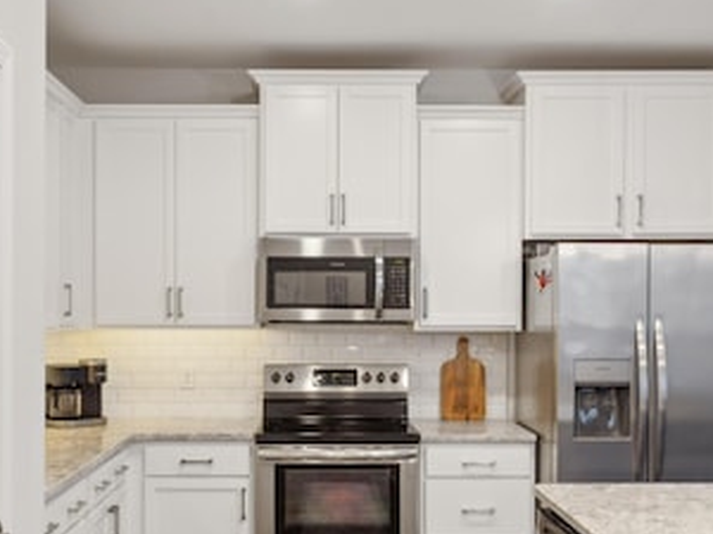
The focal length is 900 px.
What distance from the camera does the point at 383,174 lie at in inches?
170

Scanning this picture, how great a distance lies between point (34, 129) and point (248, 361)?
2506 mm

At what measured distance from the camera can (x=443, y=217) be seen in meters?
4.38

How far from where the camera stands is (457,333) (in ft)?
15.4

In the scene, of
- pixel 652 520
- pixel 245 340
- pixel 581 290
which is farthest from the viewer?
pixel 245 340

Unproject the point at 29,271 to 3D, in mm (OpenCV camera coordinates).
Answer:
(-827, 13, 2264)

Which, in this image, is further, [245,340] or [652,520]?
[245,340]

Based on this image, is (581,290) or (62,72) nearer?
(581,290)

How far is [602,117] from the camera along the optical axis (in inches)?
172

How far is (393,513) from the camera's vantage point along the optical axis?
4046mm

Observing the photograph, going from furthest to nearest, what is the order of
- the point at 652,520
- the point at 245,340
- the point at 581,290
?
the point at 245,340 → the point at 581,290 → the point at 652,520

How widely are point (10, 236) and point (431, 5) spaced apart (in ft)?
7.49

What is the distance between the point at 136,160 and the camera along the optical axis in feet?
14.4

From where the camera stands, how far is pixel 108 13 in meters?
3.85

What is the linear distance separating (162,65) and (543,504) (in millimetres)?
3062

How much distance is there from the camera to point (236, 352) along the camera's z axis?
4.67 meters

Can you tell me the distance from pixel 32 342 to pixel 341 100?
2395 millimetres

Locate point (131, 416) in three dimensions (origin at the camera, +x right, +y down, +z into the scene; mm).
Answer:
(-1173, 782, 4640)

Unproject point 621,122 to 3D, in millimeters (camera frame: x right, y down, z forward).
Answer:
(1243, -676, 4356)

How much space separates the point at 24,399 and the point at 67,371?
82.9 inches

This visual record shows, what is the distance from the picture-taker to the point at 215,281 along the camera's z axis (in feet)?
14.3

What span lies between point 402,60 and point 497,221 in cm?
95
